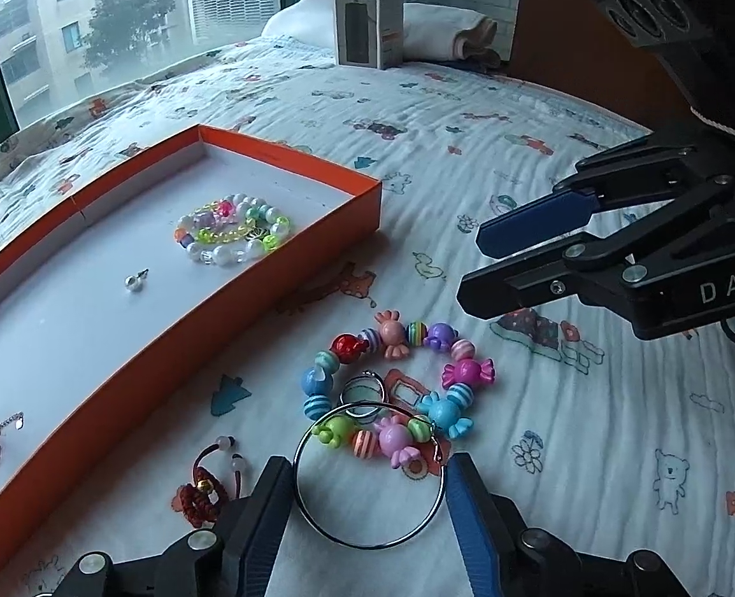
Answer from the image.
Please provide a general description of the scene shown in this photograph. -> Black gripper jaws hold a thin silver hoop above a pale, patterned bedspread on which a colourful beaded bracelet and a small dark red knotted item lie. To the left is a shallow box with orange sides and a white interior containing several small pieces of jewellery. Another black gripper extends in from the right, and a window is visible in the upper left.
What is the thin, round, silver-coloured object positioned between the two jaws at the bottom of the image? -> It is a metal hoop.
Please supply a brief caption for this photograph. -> Robotic grippers handling jewellery on a bed
How far into the scene is the surface at column 86, row 537, counting from the camera? Round it. -> 10cm
What's the distance from my viewpoint to the orange tray near column 268, row 294? Round it. -> 17cm
